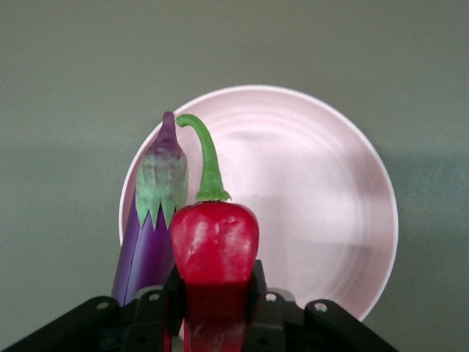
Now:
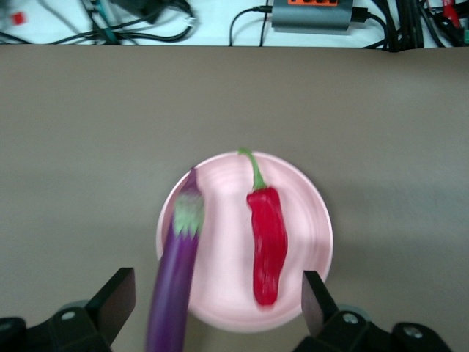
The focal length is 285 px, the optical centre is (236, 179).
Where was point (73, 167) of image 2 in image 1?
out of view
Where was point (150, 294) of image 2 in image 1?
hidden
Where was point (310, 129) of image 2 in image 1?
[357, 52]
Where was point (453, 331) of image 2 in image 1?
out of view
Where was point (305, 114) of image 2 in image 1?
[349, 28]
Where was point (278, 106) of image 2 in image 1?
[306, 16]
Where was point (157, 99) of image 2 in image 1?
[114, 13]
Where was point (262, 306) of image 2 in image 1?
hidden
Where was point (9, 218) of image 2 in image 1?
out of view
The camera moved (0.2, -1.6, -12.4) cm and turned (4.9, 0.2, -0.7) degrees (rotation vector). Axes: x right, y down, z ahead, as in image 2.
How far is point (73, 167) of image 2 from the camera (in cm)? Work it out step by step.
Same point in image 1: out of view, so can't triangulate
Depth by eye ≈ 38.2 cm
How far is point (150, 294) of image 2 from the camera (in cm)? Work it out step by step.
Same point in image 1: hidden, so can't triangulate
Depth by eye ≈ 35.9 cm
